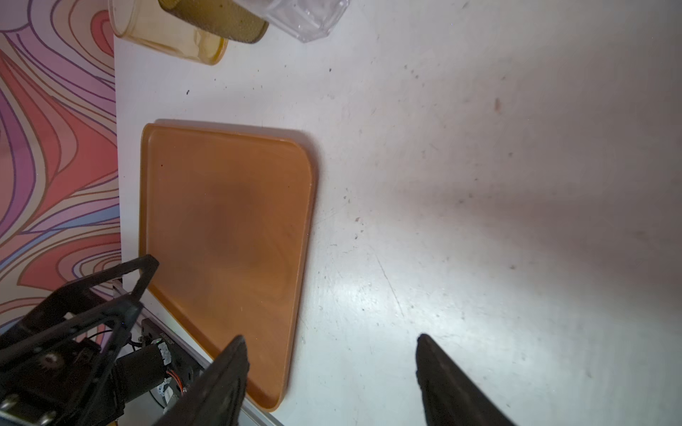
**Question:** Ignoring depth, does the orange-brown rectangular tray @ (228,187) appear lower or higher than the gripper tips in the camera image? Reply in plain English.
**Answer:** In the camera image, the orange-brown rectangular tray @ (228,187) appears higher than the gripper tips.

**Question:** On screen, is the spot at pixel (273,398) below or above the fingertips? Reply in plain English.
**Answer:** The spot at pixel (273,398) appears below the fingertips in the frame.

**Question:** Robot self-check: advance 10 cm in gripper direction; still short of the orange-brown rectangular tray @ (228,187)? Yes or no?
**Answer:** Yes.

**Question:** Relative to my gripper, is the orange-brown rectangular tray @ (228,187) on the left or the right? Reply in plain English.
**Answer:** To reach the orange-brown rectangular tray @ (228,187), the hand has to go left.

